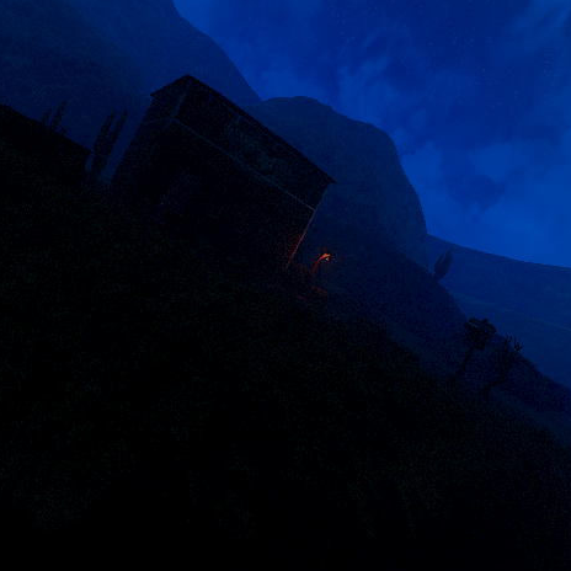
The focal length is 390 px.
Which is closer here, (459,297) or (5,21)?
(5,21)

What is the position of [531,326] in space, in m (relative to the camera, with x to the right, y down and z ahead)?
(39.04, 6.25, 65.30)

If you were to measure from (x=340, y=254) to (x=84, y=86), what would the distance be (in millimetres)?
33551

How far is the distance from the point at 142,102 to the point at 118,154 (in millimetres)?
10102

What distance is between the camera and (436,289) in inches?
1615

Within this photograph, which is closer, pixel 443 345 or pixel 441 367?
pixel 441 367

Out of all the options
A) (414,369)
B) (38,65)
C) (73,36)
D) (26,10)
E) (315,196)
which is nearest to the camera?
(414,369)

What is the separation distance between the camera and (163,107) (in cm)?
2071

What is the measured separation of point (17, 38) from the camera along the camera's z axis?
3922cm

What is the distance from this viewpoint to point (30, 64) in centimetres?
3861

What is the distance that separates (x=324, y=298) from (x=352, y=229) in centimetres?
1848

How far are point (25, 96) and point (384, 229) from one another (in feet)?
140

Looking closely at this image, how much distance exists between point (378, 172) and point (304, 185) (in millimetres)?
39464

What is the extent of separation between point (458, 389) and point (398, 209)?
148 feet

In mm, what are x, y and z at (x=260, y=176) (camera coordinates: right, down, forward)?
(-1403, -6112, 21426)

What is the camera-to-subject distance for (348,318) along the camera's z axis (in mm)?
27447

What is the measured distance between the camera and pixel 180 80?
1884cm

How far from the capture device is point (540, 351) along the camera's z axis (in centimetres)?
6023

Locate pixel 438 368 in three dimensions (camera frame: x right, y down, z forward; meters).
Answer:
(9.07, 4.82, 24.31)

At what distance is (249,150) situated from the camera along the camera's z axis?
20.7 meters

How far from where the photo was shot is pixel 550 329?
209ft

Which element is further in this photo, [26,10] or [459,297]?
[459,297]

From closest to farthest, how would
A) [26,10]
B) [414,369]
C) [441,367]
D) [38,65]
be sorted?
[414,369], [441,367], [38,65], [26,10]
